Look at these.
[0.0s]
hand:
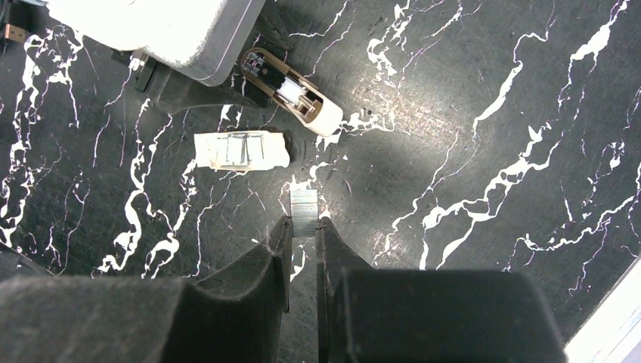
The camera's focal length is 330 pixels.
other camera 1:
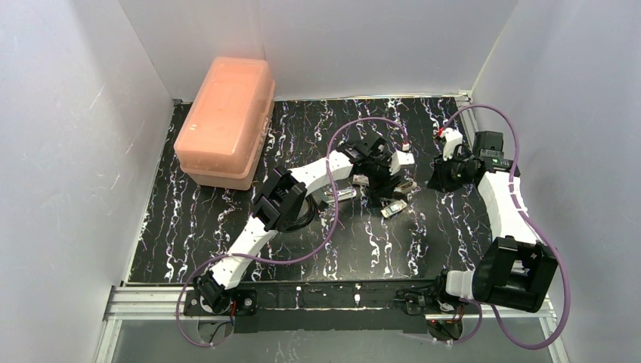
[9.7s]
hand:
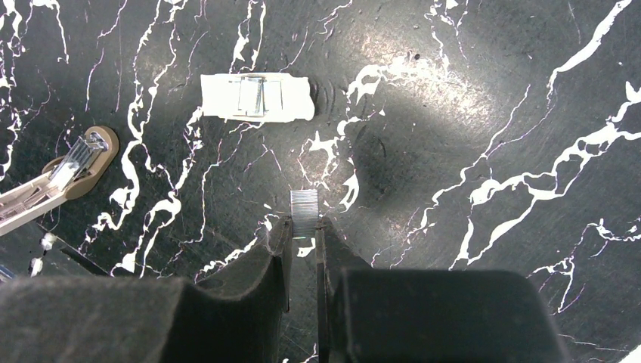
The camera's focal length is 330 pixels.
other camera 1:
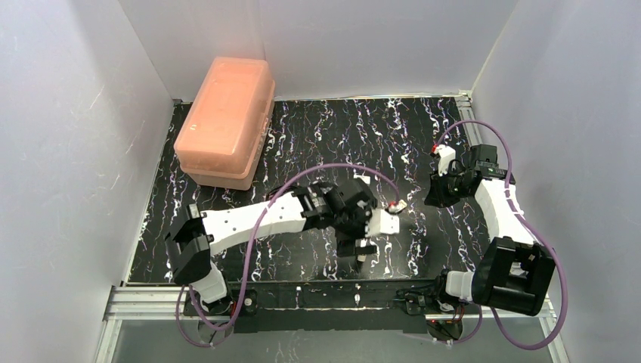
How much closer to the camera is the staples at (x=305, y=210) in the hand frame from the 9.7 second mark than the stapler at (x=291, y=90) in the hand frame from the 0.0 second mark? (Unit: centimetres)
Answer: 10.0 cm.
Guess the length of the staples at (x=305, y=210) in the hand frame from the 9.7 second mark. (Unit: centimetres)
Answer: 2.1 cm.
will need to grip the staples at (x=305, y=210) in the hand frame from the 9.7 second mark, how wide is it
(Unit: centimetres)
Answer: 1.2 cm.
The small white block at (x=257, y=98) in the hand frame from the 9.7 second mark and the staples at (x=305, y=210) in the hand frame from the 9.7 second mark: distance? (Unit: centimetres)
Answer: 11.0 cm.
